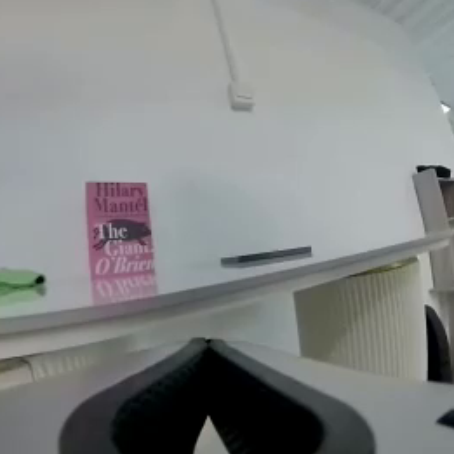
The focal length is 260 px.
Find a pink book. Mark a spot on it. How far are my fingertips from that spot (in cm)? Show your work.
Where the fingertips would meet: at (218, 333), depth ≈ 11.0 cm
Pink book: at (122, 240), depth ≈ 62.5 cm
Forward = object depth - fingertip depth = 62.5 - 11.0 = 51.5 cm
Right of the fingertips ≈ -19.9 cm
Down from the fingertips ≈ 1.6 cm
Distance = sqrt(forward^2 + right^2 + down^2) = sqrt(51.5^2 + (-19.9)^2 + 1.6^2) = 55.2 cm
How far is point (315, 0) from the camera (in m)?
1.311
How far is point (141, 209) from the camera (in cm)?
66.3
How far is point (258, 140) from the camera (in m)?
0.890
